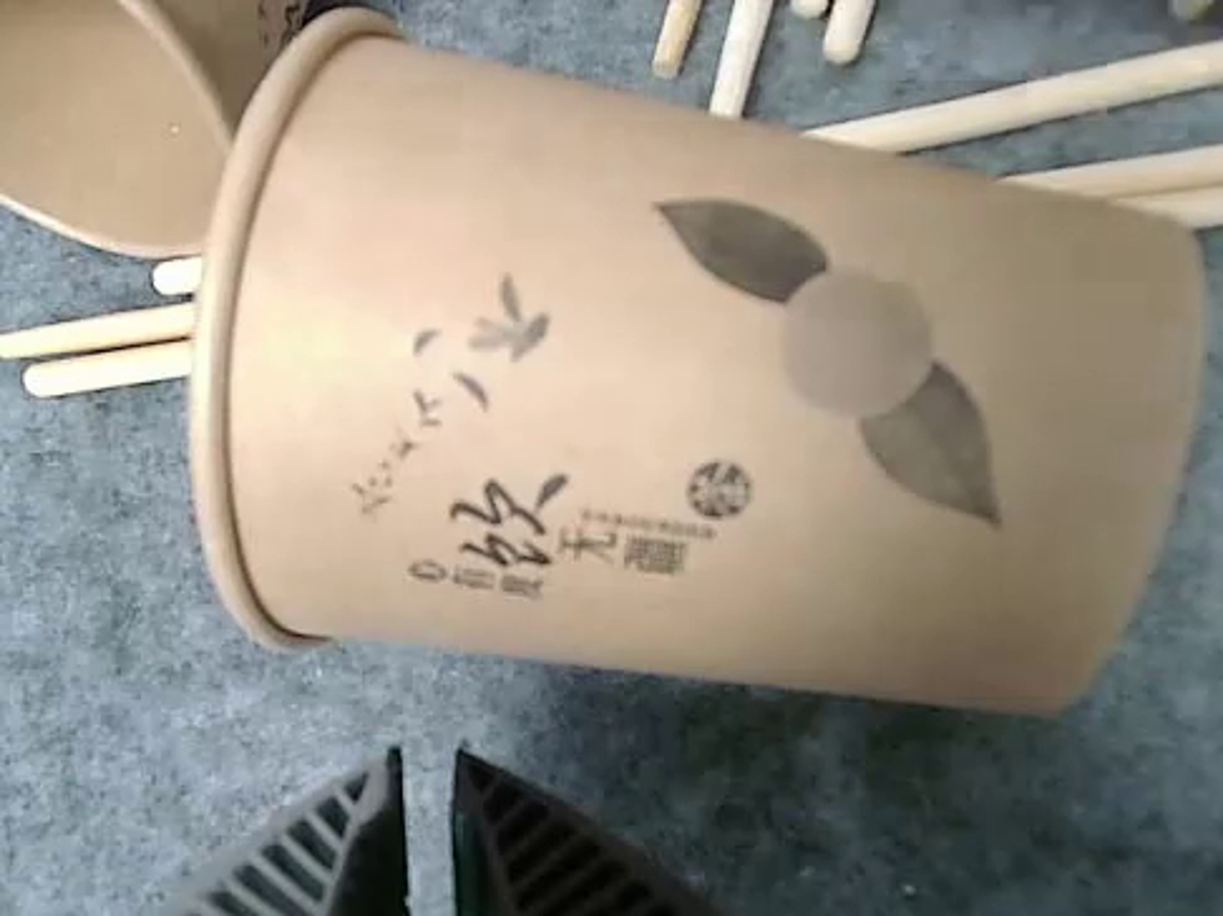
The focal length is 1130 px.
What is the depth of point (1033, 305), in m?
0.09
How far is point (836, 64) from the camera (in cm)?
16.1
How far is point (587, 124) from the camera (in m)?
0.10
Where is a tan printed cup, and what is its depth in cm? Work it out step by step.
Location: (705, 406)
Edge pixels: (196, 299), (1167, 525)
Apparent span = sqrt((1167 - 196)^2 + (525 - 299)^2) = 997 px
Actual span: about 8.1 cm
Distance = focal length * actual span / apparent span = 1130 * 8.1 / 997 = 9.2 cm
